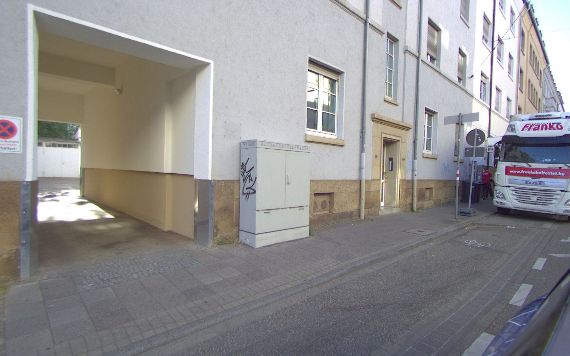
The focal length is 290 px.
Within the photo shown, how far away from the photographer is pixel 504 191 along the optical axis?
10878mm

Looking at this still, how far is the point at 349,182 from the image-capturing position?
26.0ft

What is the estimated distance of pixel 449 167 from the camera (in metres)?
13.4

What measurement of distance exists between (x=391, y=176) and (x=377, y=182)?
1564mm

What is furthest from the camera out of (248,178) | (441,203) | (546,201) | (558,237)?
(441,203)

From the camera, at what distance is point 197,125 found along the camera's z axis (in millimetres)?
5260

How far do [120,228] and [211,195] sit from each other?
8.69ft

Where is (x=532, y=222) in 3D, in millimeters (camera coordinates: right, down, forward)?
(7941, 1451, 9309)

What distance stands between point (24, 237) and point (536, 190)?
14151 mm

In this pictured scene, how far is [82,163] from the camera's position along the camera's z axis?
495 inches

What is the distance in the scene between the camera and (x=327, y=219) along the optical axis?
7297 mm

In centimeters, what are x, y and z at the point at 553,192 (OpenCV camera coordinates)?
(994, 61, 1076)

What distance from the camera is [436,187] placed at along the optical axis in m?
12.2

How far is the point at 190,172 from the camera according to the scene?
18.5 ft

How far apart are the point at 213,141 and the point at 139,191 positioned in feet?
11.8

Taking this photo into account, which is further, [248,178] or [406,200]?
[406,200]

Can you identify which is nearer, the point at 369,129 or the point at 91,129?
the point at 369,129

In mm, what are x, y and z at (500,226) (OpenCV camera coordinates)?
(6171, 1410, 8281)

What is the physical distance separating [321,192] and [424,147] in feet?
21.7

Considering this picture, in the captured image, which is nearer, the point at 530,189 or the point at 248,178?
the point at 248,178

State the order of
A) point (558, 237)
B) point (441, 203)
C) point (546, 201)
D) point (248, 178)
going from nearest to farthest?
1. point (248, 178)
2. point (558, 237)
3. point (546, 201)
4. point (441, 203)

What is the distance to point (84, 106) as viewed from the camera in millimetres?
12341

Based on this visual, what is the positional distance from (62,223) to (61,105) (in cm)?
775
